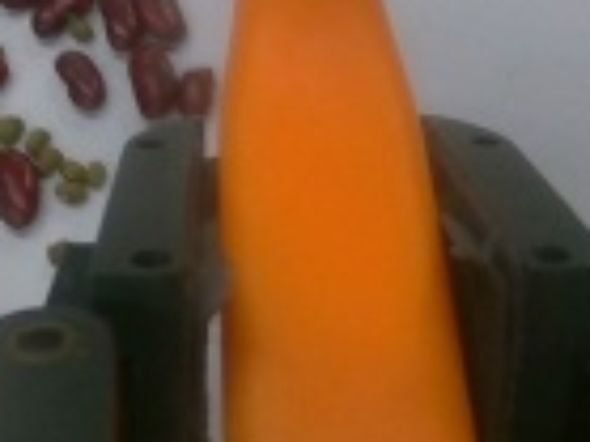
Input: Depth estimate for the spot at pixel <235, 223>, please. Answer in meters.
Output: about 0.087 meters
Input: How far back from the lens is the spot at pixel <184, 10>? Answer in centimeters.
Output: about 18.5 centimeters
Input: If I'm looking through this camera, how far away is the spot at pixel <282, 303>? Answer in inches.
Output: about 3.2 inches
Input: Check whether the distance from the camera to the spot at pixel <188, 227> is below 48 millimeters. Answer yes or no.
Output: no
